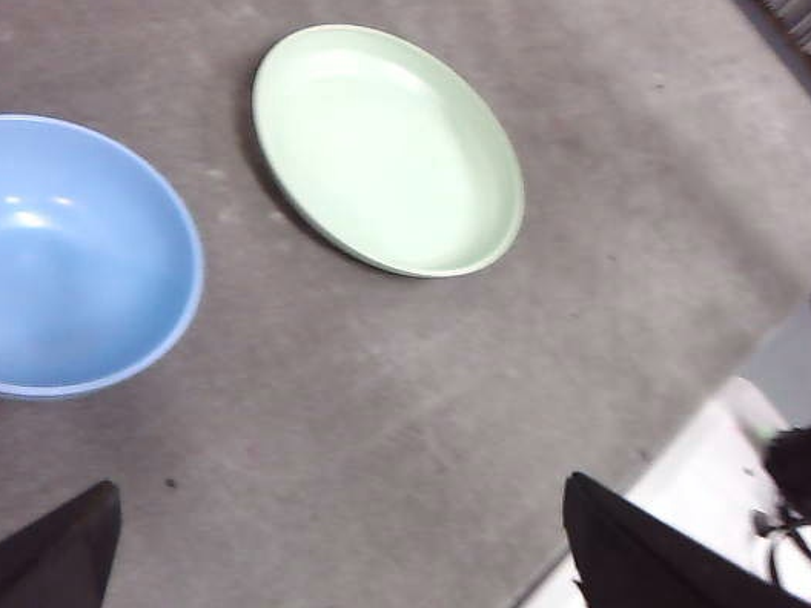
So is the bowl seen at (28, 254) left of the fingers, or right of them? left
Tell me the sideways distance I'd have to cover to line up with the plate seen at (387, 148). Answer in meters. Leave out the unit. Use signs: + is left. -0.029
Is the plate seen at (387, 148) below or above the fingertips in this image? above
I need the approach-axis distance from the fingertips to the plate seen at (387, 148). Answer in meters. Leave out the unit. 0.400
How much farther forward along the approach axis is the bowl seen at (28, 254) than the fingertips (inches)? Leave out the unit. 8.9
